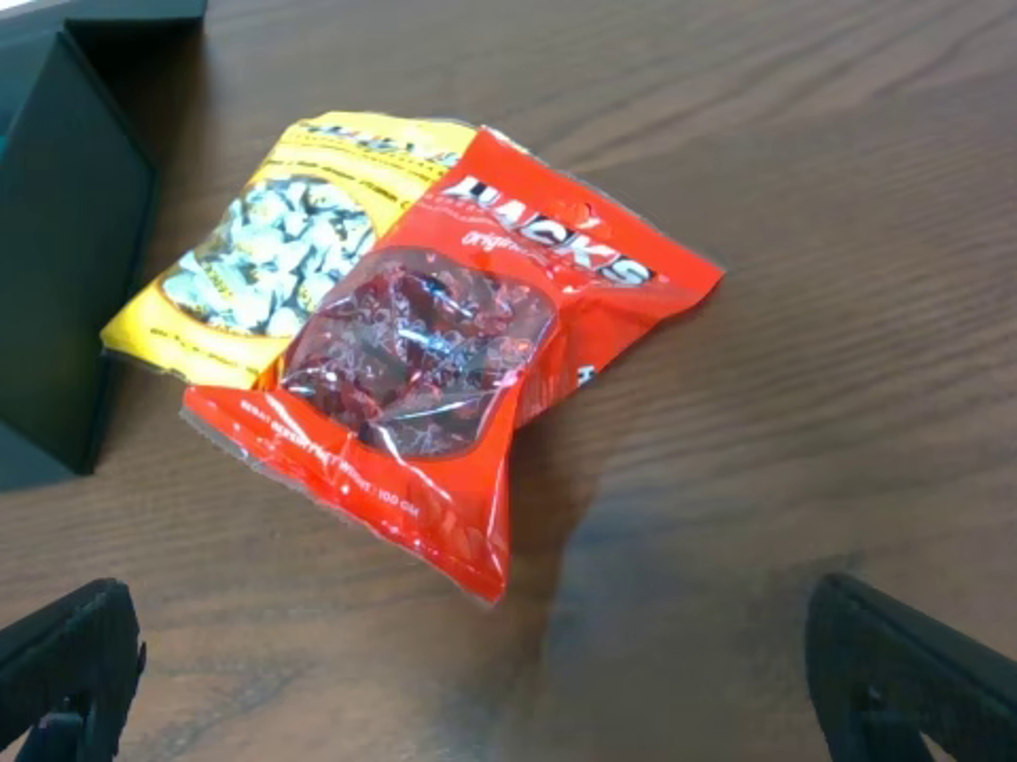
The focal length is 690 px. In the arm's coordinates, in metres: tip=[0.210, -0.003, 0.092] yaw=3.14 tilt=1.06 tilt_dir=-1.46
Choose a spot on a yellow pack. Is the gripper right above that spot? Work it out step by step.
Yellow pack: at (350, 168)
Spot straight below the gripper: (539, 740)
Gap right in the image ~ -0.063 m
Gap up in the image ~ 0.211 m
Image right, in the arm's axes = (cos(yaw), sin(yaw)) = (cos(3.14), sin(3.14)) = (-1.000, 0.002)
Image up, in the arm's axes = (-sin(yaw), cos(yaw)) = (-0.002, -1.000)
Move = gap right * image right + gap up * image up = -0.063 * (-1.000, 0.002) + 0.211 * (-0.002, -1.000) = (0.063, -0.211) m
Target = tip + move = (0.210, -0.003) + (0.063, -0.211) = (0.273, -0.214) m
Distance to move = sqrt(0.063**2 + (-0.211)**2) = 0.220 m
Lined up (within 0.02 m)? 0.220 >= 0.02, so no
